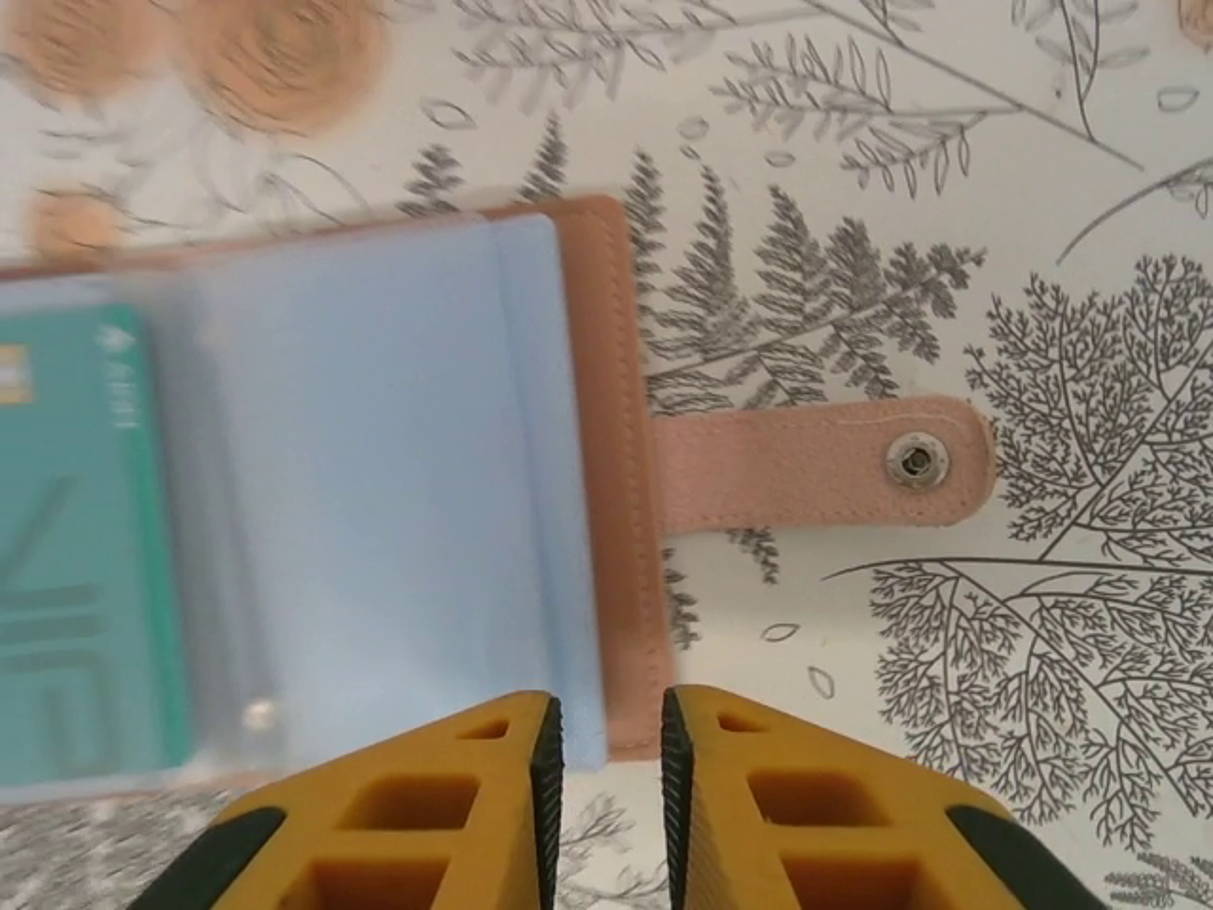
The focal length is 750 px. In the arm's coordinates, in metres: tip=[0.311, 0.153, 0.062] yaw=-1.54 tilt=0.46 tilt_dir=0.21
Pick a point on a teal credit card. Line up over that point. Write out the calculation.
Teal credit card: at (95, 692)
Where the gripper would land: (634, 634)
Gap right in the image ≈ -0.101 m
Gap up in the image ≈ -0.011 m
Image right, in the arm's axes = (cos(yaw), sin(yaw)) = (cos(-1.54), sin(-1.54)) = (0.031, -1.000)
Image up, in the arm's axes = (-sin(yaw), cos(yaw)) = (1.000, 0.031)
Move = gap right * image right + gap up * image up = -0.101 * (0.031, -1.000) + (-0.011) * (1.000, 0.031) = (-0.014, 0.101) m
Target = tip + move = (0.311, 0.153) + (-0.014, 0.101) = (0.297, 0.254) m
Distance to move = sqrt((-0.014)^2 + 0.101^2) = 0.102 m
Lined up before moving (within 0.02 m)? 0.102 >= 0.02, so no
